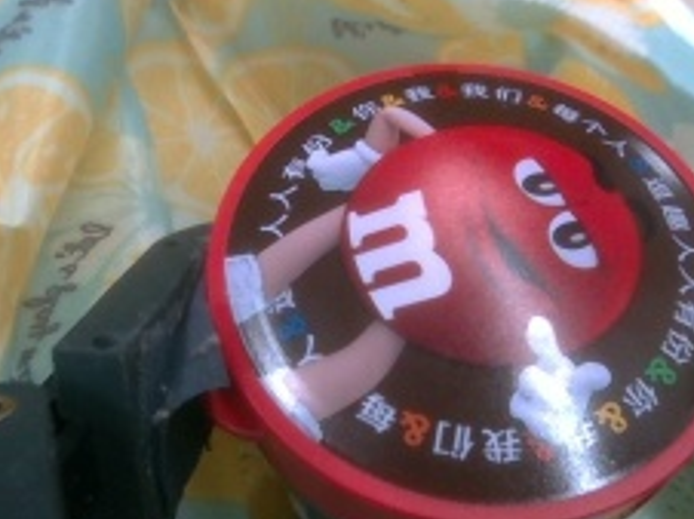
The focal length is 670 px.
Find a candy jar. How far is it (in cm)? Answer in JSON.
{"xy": [480, 311], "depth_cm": 7.5}
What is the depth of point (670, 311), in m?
0.08
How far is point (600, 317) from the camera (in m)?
0.08
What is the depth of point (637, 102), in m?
0.12
